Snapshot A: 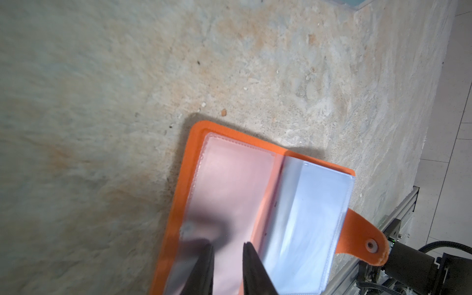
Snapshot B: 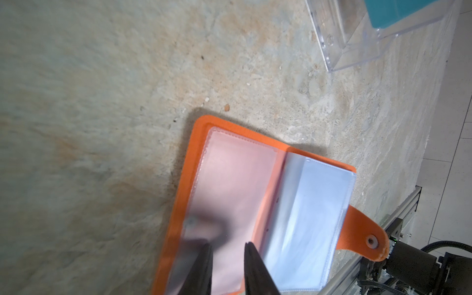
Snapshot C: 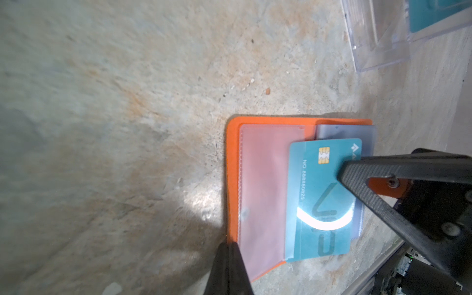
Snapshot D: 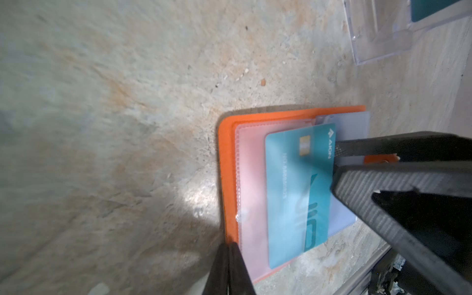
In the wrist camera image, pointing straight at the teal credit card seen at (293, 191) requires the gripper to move up.
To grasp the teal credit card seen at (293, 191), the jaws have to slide right.
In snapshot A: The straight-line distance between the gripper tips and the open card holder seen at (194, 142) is 6 cm.
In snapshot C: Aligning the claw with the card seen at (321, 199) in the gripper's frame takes 7 cm to the right and 1 cm up.
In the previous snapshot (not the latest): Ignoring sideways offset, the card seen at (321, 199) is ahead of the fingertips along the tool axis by 3 cm.
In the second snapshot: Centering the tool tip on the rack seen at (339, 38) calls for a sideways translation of 9 cm to the right.
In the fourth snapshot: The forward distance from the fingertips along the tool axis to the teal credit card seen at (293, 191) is 2 cm.
